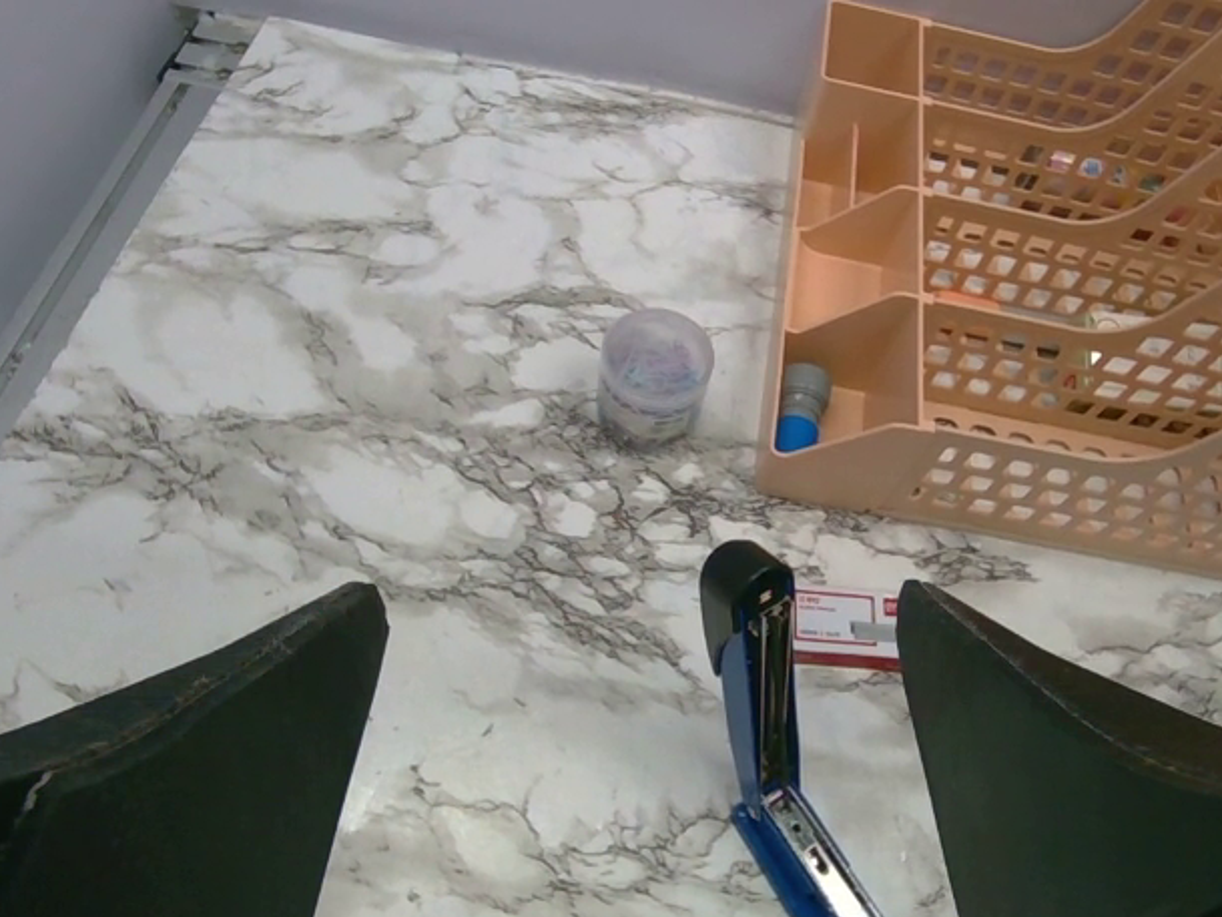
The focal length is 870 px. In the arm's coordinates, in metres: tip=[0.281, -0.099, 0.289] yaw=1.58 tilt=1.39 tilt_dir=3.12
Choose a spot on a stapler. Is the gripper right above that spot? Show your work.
Stapler: at (733, 600)
Spot straight below the gripper: (565, 840)
Offset right in the picture ~ 0.049 m
Offset up in the picture ~ 0.060 m
Picture right, in the arm's axes = (cos(yaw), sin(yaw)) = (cos(1.58), sin(1.58)) = (-0.009, 1.000)
Picture up, in the arm's axes = (-sin(yaw), cos(yaw)) = (-1.000, -0.009)
Move = offset right * picture right + offset up * picture up = 0.049 * (-0.009, 1.000) + 0.060 * (-1.000, -0.009) = (-0.060, 0.048) m
Target = tip + move = (0.281, -0.099) + (-0.060, 0.048) = (0.221, -0.051) m
Length of the move = sqrt((-0.060)**2 + 0.048**2) = 0.077 m
Lined up (within 0.02 m)? 0.077 >= 0.02, so no
